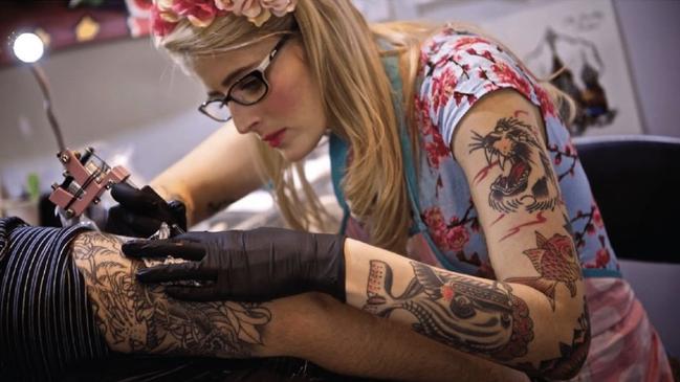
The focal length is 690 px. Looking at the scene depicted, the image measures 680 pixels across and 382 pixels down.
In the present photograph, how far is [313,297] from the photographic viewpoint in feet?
3.15

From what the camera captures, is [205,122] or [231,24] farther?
[205,122]

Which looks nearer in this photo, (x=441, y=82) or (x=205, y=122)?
(x=441, y=82)

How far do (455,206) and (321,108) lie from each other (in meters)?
0.30

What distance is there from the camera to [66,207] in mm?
1024

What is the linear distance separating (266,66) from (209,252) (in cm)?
42

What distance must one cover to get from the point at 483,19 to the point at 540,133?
114 centimetres

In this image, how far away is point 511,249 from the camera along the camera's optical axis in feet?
3.19

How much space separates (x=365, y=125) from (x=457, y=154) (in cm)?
21

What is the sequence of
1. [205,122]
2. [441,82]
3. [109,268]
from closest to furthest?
[109,268]
[441,82]
[205,122]

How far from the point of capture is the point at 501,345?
0.94 meters

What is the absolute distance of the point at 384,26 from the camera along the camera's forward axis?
4.37 ft

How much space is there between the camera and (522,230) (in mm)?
963

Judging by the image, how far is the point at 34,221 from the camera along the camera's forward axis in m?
2.18

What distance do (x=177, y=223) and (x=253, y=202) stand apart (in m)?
0.94

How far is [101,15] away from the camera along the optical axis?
2459 mm

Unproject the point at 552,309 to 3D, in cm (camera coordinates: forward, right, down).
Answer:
(96, 29, 16)

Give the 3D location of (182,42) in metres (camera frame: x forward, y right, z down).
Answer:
(1.15, -0.26, -0.25)

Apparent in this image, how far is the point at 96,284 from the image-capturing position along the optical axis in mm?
884

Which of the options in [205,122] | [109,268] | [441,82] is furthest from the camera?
[205,122]

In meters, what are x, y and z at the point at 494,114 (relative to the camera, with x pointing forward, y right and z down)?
(1.01, 0.23, -0.11)

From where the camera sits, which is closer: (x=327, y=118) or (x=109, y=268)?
(x=109, y=268)

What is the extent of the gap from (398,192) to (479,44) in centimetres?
29
